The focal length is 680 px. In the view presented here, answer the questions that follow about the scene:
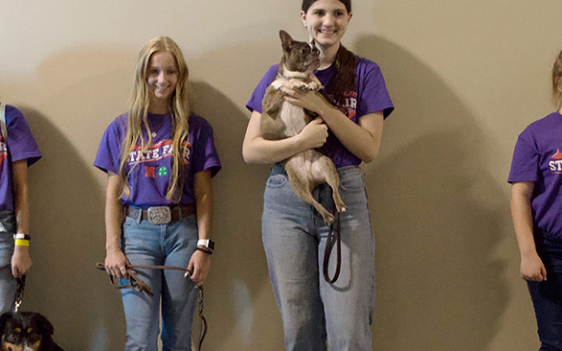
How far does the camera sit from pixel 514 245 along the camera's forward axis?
2978 mm

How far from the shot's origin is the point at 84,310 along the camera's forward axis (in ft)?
9.14

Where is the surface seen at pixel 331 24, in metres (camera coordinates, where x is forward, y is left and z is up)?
(2.52, -0.17, 0.53)

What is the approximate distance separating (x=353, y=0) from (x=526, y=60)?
73 centimetres

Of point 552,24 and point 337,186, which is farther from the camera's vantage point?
point 552,24

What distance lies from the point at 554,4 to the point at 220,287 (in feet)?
5.77

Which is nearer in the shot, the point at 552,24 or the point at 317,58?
the point at 317,58

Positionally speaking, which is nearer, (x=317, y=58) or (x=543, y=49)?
(x=317, y=58)

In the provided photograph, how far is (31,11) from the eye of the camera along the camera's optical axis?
2.77 metres

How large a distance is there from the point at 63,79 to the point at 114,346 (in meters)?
1.16

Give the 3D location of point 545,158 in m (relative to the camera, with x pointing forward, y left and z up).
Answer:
(2.67, -0.94, 0.05)

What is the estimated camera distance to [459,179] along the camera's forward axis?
2.96 metres

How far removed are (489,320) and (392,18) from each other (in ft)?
4.30

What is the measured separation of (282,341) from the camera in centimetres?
288

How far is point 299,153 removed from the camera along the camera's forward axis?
2472 millimetres

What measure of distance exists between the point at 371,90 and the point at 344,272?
0.67 metres

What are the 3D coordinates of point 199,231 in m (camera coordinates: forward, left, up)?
(2.60, 0.31, -0.22)

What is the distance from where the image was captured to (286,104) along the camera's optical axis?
2508 millimetres

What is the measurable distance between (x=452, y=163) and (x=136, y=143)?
4.28 feet

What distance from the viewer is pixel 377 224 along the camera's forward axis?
9.58 ft

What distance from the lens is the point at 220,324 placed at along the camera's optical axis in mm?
2846
